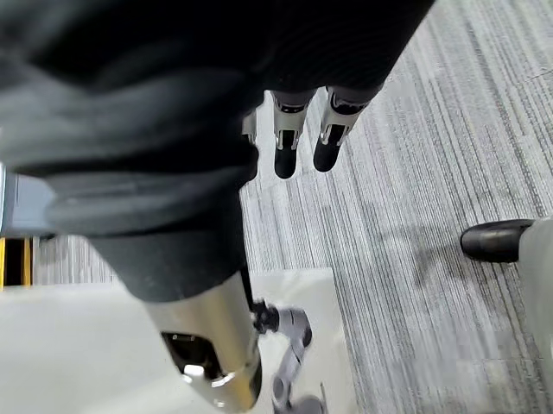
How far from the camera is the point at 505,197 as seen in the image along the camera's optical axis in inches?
18.77

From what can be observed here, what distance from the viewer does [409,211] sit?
558 millimetres

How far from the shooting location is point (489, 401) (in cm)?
46.5

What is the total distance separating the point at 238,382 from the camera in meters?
0.092

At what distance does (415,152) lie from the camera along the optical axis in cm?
56.3

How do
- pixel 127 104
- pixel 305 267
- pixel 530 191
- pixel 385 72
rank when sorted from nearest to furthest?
pixel 127 104, pixel 385 72, pixel 530 191, pixel 305 267

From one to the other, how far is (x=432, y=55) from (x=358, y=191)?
33.1 cm

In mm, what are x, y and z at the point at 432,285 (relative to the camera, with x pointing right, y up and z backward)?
(329, -137, -527)

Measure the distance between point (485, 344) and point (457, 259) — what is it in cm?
16.0

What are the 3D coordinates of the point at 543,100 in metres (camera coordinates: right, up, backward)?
(0.496, 0.216, -0.457)

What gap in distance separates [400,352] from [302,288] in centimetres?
25.7

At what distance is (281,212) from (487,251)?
0.460 m

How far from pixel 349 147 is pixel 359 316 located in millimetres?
399

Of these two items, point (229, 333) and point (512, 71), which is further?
point (512, 71)

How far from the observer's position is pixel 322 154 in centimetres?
17.2

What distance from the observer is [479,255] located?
48.3cm

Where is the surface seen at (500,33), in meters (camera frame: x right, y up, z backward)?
(0.458, 0.370, -0.499)

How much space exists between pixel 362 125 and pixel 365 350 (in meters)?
0.522

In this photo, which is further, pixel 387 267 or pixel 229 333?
pixel 387 267

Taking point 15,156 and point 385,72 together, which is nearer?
point 15,156

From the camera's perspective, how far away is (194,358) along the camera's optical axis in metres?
0.082

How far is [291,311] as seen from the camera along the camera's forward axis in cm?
44.3

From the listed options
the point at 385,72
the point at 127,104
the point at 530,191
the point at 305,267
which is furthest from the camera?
the point at 305,267
